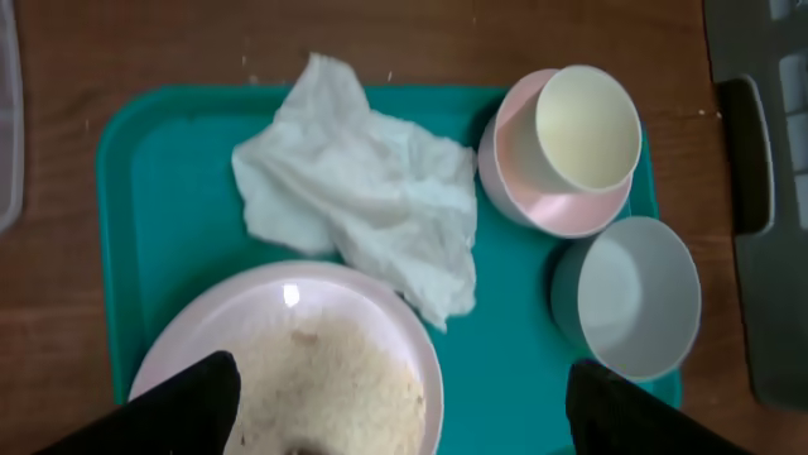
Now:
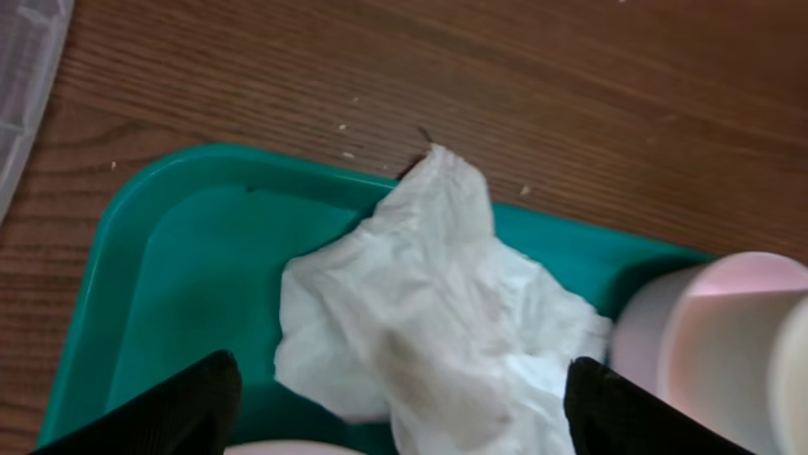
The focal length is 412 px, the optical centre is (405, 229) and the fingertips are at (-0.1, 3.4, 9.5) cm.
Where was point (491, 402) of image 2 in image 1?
[396, 210]
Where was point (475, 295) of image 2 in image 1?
[365, 144]
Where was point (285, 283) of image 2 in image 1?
[236, 166]
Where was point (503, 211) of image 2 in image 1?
[377, 91]
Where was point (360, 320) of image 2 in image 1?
[294, 174]
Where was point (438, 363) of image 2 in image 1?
[353, 193]
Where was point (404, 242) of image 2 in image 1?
[307, 122]
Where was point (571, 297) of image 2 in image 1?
[440, 139]
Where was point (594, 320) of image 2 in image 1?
[461, 151]
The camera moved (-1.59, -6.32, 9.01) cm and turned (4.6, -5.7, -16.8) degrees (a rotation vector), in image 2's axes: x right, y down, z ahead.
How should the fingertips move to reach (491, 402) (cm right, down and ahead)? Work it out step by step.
Same point in image 1: (396, 210)
Lens distortion: small
Without the rotation = (396, 210) rotated by (-4.6, 5.7, 16.8) degrees = (438, 247)
Parallax in y = 247 - 402 = -155 px
Pixels from centre = 247 - 229 = 18 px
Depth = (focal length * move down - pixels from centre * move ahead) / parallax = (412 * (-6.32) - 18 * 9.01) / (-155) = (-2603.84 - 162.18) / (-155) = -2766.02 / (-155) = 17.8 cm
Right of the camera = (x - centre x) * depth / focal length = (491 - 405) * 17.8 / 412 = 3.7 cm
Down from the camera = (y - centre y) * depth / focal length = (402 - 229) * 17.8 / 412 = 7.5 cm
From the fingertips = (right, down, depth) - fingertips = (3.7, 7.5, 17.8) - (-0.1, 3.4, 9.5) = (3.8, 4.1, 8.3) cm
Between the fingers? no
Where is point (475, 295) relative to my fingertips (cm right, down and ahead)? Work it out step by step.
Same point in image 1: (365, 144)
Lens distortion: small
Without the rotation = (365, 144) rotated by (-4.6, 5.7, 16.8) degrees = (427, 176)
Parallax in y = 176 - 295 = -119 px
Pixels from centre = 176 - 229 = -53 px
Depth = (focal length * move down - pixels from centre * move ahead) / parallax = (412 * (-6.32) - (-53) * 9.01) / (-119) = (-2603.84 - (-477.53)) / (-119) = -2126.31 / (-119) = 17.9 cm
Right of the camera = (x - centre x) * depth / focal length = (475 - 405) * 17.9 / 412 = 3.0 cm
Down from the camera = (y - centre y) * depth / focal length = (295 - 229) * 17.9 / 412 = 2.9 cm
From the fingertips = (right, down, depth) - fingertips = (3.0, 2.9, 17.9) - (-0.1, 3.4, 9.5) = (3.1, -0.5, 8.4) cm
Between the fingers? no
